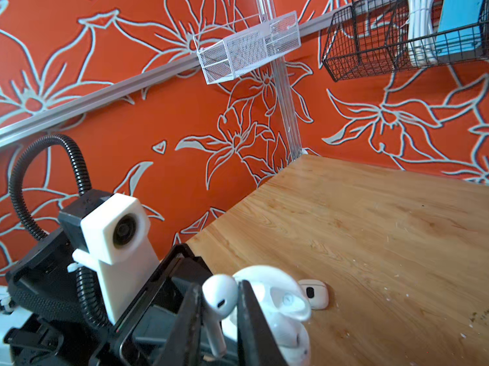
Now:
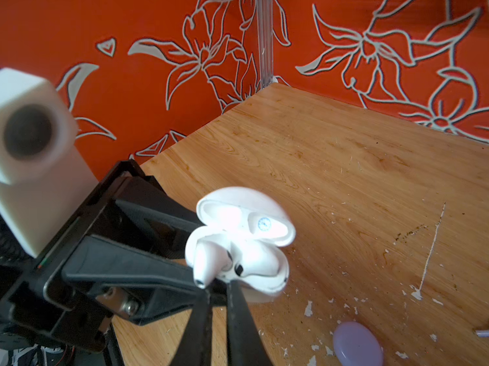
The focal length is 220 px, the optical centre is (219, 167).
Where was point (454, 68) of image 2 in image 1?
[486, 125]
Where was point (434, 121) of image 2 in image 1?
[486, 177]
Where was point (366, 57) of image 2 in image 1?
[389, 124]
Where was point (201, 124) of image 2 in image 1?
[239, 199]
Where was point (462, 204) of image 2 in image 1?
out of view
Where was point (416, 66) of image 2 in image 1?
[443, 127]
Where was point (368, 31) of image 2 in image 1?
[384, 103]
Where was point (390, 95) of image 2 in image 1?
[426, 155]
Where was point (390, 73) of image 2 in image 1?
[419, 136]
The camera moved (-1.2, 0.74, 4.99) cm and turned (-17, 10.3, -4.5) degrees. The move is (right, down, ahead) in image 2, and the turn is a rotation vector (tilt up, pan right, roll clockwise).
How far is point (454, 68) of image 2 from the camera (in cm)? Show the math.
Same point in image 1: (486, 125)
Lens distortion: small, but non-square pixels can throw off triangulation
Depth ≈ 44.2 cm
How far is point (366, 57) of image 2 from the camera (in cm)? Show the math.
Same point in image 1: (389, 124)
Lens distortion: small, but non-square pixels can throw off triangulation
Depth ≈ 55.2 cm
